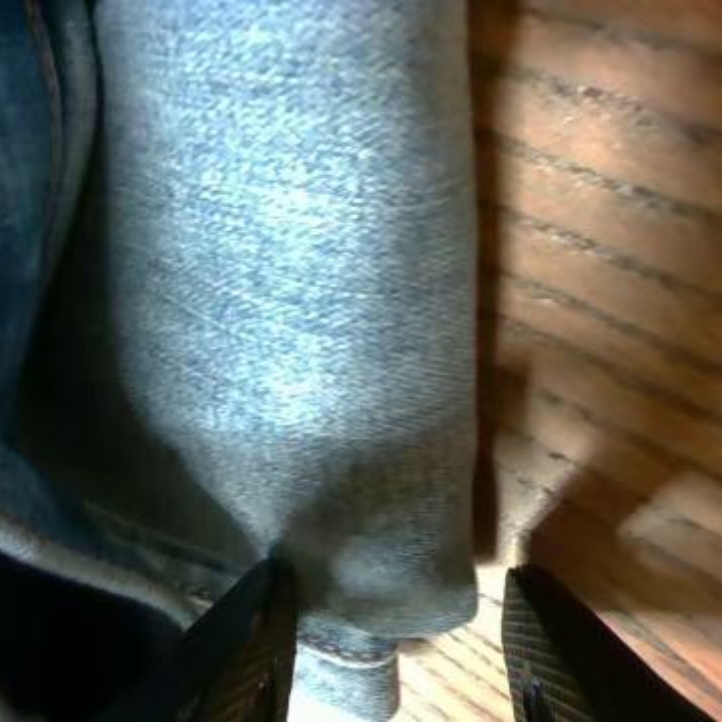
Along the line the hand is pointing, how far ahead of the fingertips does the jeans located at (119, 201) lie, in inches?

0.6 in

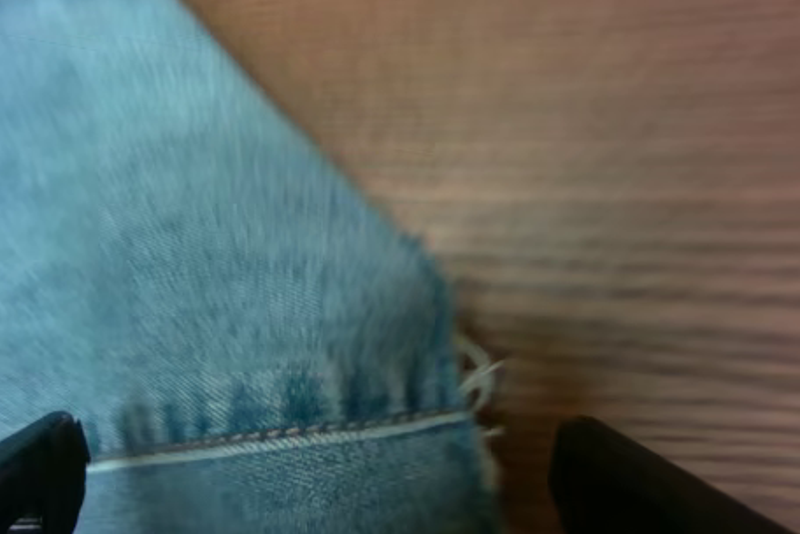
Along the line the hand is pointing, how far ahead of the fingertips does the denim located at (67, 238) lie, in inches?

2.3 in

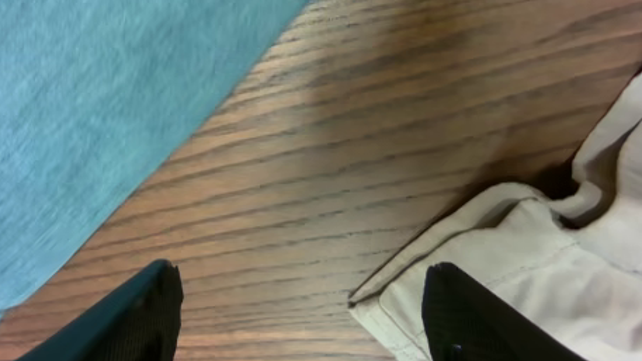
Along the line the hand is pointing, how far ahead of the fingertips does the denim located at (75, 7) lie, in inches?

4.5 in

